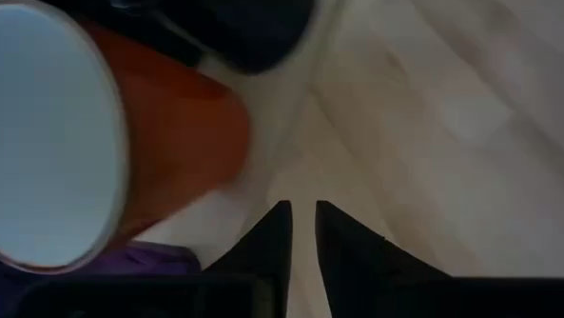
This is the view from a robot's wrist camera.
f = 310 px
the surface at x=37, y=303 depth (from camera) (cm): 3.4
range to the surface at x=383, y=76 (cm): 32.2
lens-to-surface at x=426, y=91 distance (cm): 29.4
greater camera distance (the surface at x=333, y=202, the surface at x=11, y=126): surface at x=333, y=202
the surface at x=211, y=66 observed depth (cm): 25.2
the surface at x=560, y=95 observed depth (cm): 23.5
